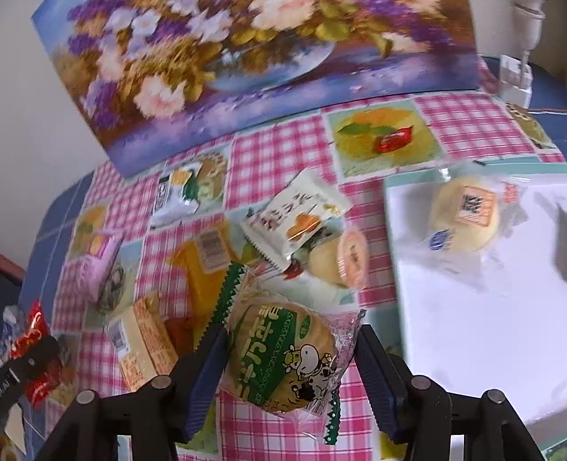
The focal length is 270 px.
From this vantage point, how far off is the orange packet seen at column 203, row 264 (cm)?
The orange packet seen at column 203, row 264 sits about 21.0 centimeters away.
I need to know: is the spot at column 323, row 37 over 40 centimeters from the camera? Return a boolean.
False
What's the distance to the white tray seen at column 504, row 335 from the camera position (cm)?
Roughly 14.2 centimeters.
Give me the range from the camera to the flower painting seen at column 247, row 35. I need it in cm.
27.0 centimeters from the camera.
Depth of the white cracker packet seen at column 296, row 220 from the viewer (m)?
The depth is 0.233 meters.
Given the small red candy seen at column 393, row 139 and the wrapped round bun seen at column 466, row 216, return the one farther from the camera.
I think the small red candy.
